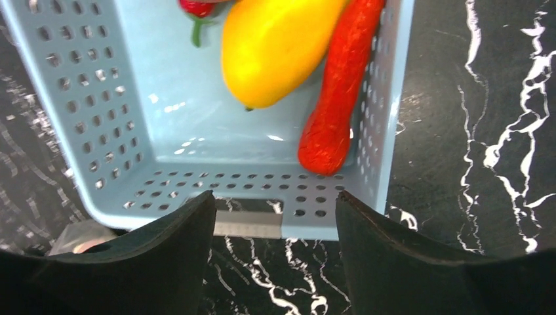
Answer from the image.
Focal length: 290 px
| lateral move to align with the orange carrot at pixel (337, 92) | right: 0.041 m |
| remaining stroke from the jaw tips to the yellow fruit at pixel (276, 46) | 0.078 m |
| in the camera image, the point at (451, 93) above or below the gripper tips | above |
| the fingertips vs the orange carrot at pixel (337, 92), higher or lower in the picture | lower |
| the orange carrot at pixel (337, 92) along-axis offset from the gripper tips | 0.067 m |
